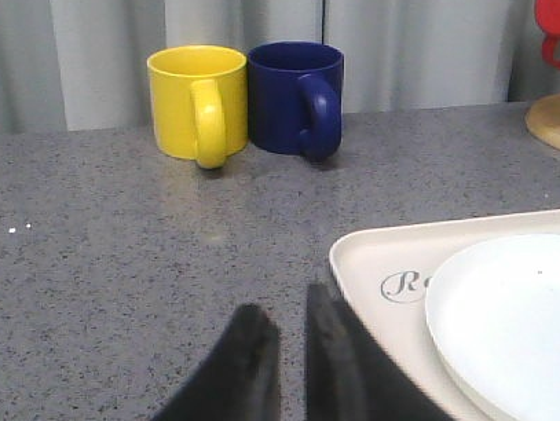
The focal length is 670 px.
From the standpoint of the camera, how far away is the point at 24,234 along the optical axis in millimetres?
502

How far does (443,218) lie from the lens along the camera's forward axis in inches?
20.33

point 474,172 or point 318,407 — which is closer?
point 318,407

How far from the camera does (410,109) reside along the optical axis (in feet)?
2.332

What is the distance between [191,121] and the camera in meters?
0.581

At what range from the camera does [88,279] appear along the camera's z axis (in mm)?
451

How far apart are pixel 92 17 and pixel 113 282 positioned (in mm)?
287

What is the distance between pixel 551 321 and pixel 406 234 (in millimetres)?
115

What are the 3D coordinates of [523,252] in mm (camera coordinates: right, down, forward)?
(162, 28, 450)

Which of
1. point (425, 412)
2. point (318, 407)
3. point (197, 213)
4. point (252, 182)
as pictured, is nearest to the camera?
point (425, 412)

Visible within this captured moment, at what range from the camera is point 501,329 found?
40.1 cm

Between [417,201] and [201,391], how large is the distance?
0.469m

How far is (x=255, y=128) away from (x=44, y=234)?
215 millimetres

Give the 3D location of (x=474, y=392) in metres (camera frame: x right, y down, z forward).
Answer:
(0.099, 0.093, 0.346)

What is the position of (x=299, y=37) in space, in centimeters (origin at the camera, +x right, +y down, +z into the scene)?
(1.9, -16.7, 64.9)

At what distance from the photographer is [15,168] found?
23.50 inches

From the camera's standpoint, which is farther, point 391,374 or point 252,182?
point 252,182

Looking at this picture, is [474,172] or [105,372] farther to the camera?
[474,172]

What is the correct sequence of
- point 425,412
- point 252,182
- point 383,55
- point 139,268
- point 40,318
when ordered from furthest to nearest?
point 383,55
point 252,182
point 139,268
point 40,318
point 425,412

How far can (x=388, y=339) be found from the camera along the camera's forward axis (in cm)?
39.8

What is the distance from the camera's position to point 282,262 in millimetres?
468

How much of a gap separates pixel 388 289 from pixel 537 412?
0.121 m
